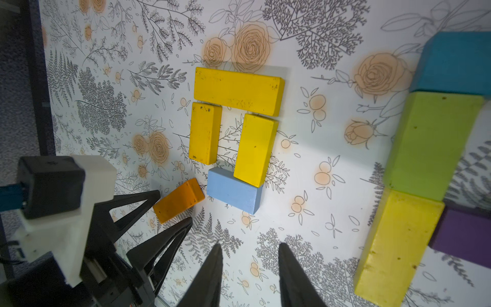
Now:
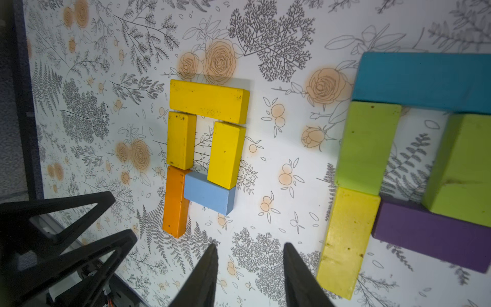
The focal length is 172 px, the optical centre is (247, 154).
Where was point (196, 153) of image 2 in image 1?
[220, 148]
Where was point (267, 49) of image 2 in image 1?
[308, 32]
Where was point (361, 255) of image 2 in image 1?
[414, 266]
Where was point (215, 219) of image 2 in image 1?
[239, 218]
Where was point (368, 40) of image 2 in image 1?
[438, 19]
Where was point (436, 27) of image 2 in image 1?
out of view
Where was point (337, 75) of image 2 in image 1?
[394, 61]
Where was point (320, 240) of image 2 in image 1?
[359, 246]
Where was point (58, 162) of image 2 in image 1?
[74, 153]
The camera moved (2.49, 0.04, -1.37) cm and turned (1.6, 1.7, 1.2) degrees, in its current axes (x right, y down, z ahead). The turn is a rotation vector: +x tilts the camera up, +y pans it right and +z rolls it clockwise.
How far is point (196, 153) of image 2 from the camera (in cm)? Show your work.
Match in image 1: (220, 148)
Lens distortion: small
With the camera's turn undone = (220, 148) rotated by (-1.6, -1.7, -1.2) degrees = (215, 153)
Parallax in x = 215 - 196 = 19 px
Pixels from centre = 215 - 247 = -32 px
Depth = (focal length · move right - pixels from centre · move ahead) / parallax = (172 · 2.49 - (-32) · (-1.37)) / 19 = (428.28 - 43.84) / 19 = 384.44 / 19 = 20.2 cm
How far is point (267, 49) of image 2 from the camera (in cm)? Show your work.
Match in image 1: (308, 32)
Lens distortion: small, but non-square pixels can throw off triangulation
Depth ≈ 15.5 cm
